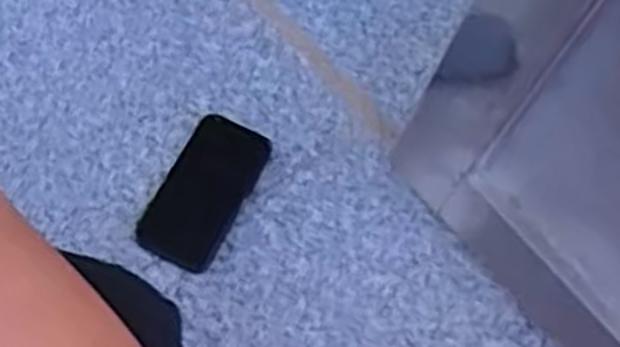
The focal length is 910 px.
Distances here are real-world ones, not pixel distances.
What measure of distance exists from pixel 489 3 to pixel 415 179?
0.256 m

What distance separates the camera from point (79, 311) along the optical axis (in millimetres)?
317

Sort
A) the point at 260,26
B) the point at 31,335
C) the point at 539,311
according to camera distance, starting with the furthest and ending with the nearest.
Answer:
the point at 260,26 → the point at 539,311 → the point at 31,335

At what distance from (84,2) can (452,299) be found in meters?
0.476

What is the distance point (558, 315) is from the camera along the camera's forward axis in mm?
823

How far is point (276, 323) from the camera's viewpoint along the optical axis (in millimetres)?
819

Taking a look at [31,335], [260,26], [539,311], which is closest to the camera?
[31,335]

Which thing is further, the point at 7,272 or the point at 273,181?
the point at 273,181

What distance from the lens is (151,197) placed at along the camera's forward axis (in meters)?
0.851

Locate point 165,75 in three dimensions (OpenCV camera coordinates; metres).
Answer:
(-0.145, -0.099, 0.915)

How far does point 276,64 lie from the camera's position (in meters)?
0.946

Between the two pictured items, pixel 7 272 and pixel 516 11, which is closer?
pixel 7 272

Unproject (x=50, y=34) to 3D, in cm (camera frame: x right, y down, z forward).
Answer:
(-26.4, -14.3, 91.2)

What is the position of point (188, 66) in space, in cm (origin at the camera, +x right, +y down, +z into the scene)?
(-12.4, -10.9, 92.6)

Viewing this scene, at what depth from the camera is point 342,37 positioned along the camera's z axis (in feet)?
3.156

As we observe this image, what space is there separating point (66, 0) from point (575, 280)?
0.561 metres

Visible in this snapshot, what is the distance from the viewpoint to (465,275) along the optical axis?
87.5cm

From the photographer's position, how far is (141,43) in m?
0.926

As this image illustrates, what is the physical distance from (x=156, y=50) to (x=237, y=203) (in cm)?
18.9

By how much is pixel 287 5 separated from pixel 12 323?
710mm

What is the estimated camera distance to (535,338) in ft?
2.813

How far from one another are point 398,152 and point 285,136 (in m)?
0.110

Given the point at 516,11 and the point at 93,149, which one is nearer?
the point at 93,149
